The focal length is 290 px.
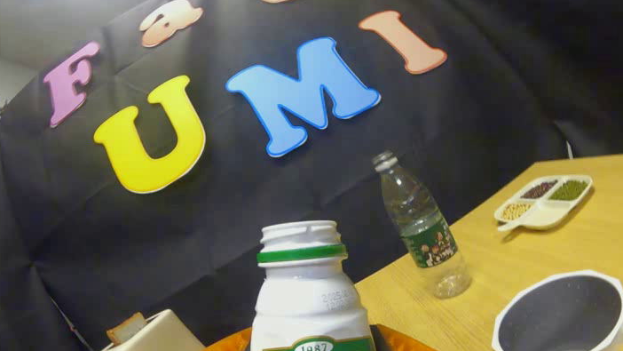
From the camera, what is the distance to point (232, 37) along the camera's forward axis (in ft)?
2.389

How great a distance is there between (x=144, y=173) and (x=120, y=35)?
0.617m

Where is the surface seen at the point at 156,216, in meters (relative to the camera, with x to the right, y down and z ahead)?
(-0.379, 0.101, 0.633)

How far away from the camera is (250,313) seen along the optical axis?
0.605 meters

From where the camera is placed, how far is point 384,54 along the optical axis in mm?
737

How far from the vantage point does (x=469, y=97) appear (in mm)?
727

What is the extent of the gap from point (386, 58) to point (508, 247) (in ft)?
2.087

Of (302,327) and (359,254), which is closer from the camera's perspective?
(302,327)

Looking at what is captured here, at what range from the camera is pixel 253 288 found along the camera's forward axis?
617 mm

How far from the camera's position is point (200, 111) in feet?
2.248

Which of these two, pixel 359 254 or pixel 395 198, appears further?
pixel 359 254

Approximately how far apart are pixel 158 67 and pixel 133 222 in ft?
1.636

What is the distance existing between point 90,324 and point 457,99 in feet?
4.250

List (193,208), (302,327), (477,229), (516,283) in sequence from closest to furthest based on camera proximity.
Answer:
(302,327)
(516,283)
(477,229)
(193,208)

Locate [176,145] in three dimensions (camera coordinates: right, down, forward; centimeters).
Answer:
(-33.4, -9.5, 66.7)

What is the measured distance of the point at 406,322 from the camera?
0.315m

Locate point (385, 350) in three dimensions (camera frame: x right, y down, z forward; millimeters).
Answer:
(31, 83, 98)

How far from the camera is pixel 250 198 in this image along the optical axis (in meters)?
0.655

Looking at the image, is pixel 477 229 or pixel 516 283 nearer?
pixel 516 283

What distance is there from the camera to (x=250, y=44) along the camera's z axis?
72.5 cm

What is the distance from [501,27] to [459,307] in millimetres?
952

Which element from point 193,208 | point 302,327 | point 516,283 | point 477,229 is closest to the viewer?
point 302,327

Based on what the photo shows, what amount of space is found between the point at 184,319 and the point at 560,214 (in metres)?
0.816
